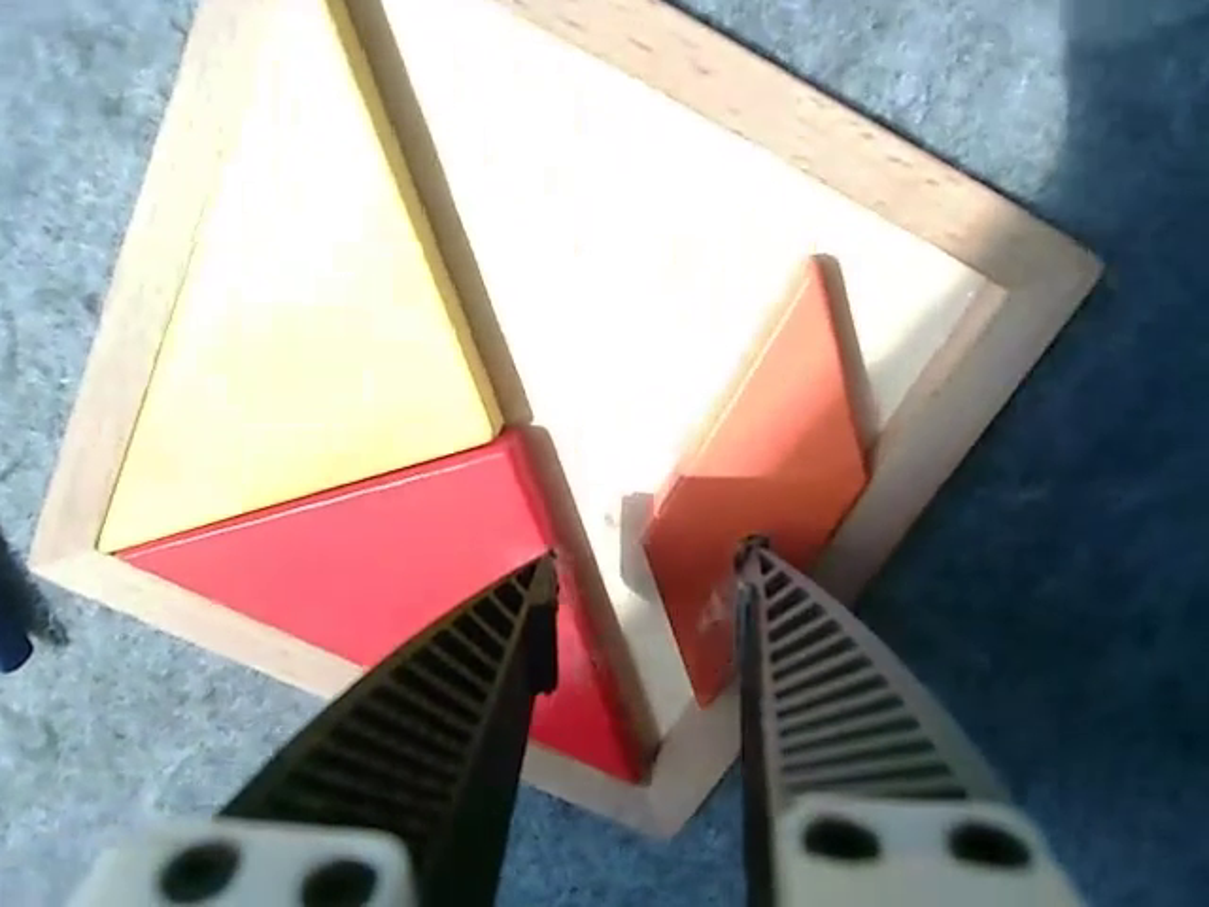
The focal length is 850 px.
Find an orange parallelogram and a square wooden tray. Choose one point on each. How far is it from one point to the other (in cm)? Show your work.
Orange parallelogram: at (766, 475), depth ≈ 13.0 cm
Square wooden tray: at (1030, 284), depth ≈ 11.6 cm
Gap in the image plane ≈ 4.2 cm
Depth gap = 13.0 - 11.6 = 1.4 cm
Total distance = √(gap in the image plane² + depth gap²) = √(4.2² + 1.4²) = 4.4 cm
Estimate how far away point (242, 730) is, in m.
0.162
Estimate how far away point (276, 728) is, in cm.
16.2
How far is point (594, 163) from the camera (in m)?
0.119
